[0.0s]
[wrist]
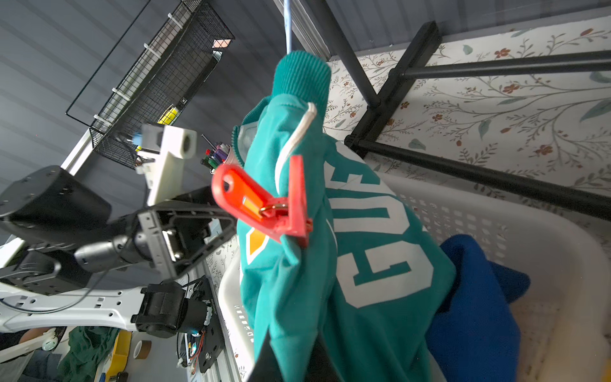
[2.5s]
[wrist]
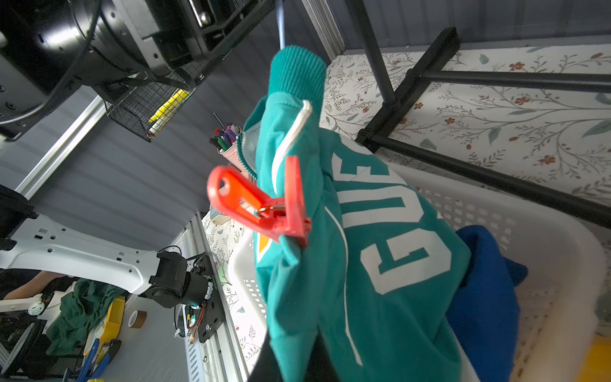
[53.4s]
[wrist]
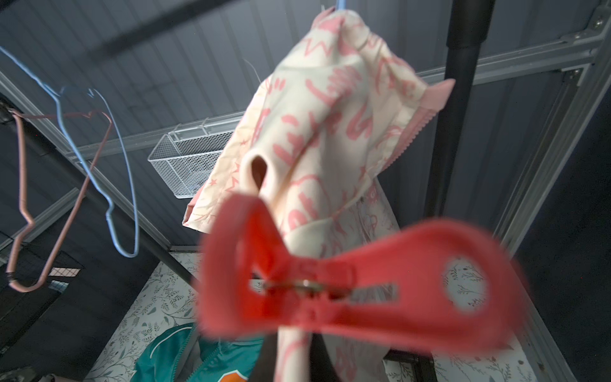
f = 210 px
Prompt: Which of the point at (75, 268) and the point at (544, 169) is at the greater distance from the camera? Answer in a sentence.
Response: The point at (75, 268) sits farther back.

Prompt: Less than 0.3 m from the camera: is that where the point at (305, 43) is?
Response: yep

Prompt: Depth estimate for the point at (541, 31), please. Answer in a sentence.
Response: I'd estimate 0.318 m.

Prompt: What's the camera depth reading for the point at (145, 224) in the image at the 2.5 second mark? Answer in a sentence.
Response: The camera is 0.680 m from the point at (145, 224) in the image at the 2.5 second mark.

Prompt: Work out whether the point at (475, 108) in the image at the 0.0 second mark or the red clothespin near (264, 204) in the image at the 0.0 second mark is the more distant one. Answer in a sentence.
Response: It would be the point at (475, 108) in the image at the 0.0 second mark.

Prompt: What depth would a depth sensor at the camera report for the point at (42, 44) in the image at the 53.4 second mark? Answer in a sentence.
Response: The depth is 0.472 m.

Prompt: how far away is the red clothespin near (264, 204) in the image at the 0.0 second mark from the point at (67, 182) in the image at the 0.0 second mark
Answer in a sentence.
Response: The distance is about 0.236 m.

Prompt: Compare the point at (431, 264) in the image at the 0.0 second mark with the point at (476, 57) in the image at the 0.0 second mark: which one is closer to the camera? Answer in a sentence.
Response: It looks like the point at (431, 264) in the image at the 0.0 second mark is nearer.

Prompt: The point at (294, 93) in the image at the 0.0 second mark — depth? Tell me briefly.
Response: 0.111 m.

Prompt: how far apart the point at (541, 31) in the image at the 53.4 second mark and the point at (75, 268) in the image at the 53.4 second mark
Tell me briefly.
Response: Around 1.068 m, point to point.

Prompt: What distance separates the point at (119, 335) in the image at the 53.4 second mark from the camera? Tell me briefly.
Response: About 0.698 m from the camera.

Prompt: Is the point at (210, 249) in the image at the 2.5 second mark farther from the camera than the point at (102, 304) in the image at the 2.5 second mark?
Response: nope

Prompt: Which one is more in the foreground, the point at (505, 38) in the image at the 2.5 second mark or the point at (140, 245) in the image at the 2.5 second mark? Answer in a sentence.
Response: That's the point at (505, 38) in the image at the 2.5 second mark.

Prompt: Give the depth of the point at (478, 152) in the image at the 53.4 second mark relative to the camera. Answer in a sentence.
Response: The camera is 0.447 m from the point at (478, 152) in the image at the 53.4 second mark.

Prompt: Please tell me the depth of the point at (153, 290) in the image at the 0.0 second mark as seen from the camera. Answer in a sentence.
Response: It's roughly 0.431 m from the lens.

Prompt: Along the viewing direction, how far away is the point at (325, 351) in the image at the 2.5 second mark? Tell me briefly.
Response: Depth: 0.064 m.

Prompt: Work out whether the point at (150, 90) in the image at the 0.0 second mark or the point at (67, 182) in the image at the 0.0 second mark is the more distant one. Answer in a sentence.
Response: The point at (150, 90) in the image at the 0.0 second mark is farther.

